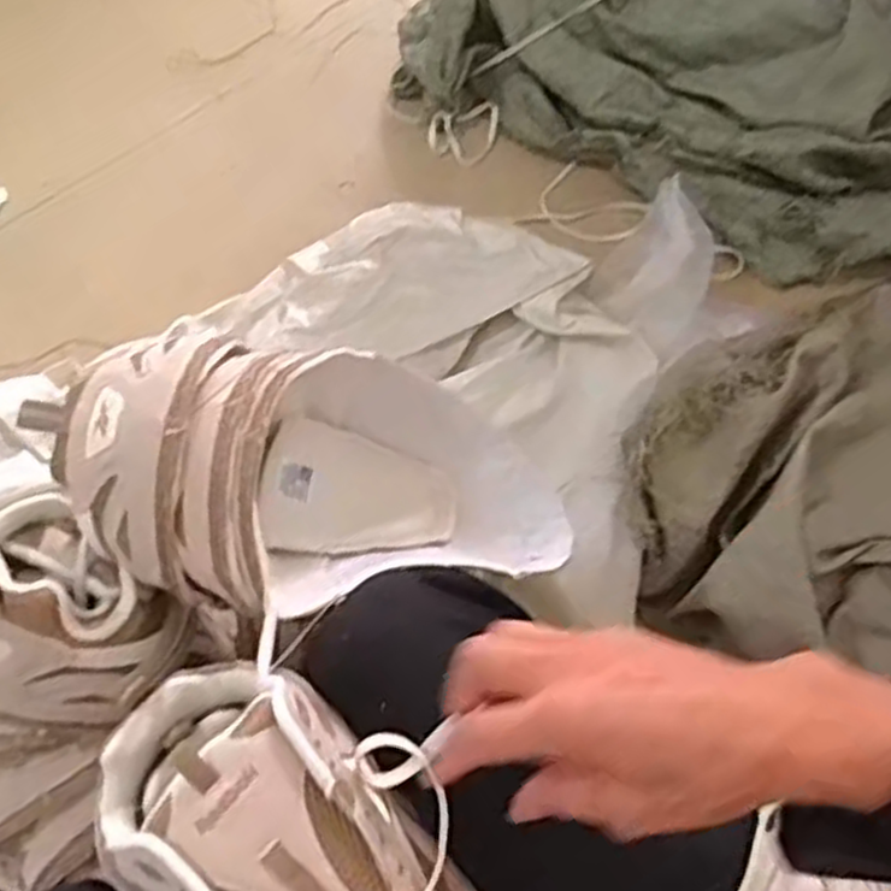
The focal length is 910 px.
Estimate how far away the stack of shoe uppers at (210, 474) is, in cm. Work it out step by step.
Endpoints: (20, 419), (571, 544)
Actual span ≈ 32.4 cm
Apparent span = √((571 - 20)² + (544 - 419)²) = 565 px
Depth = focal length · actual span / apparent span = 910 · 32.4 / 565 = 52.2 cm
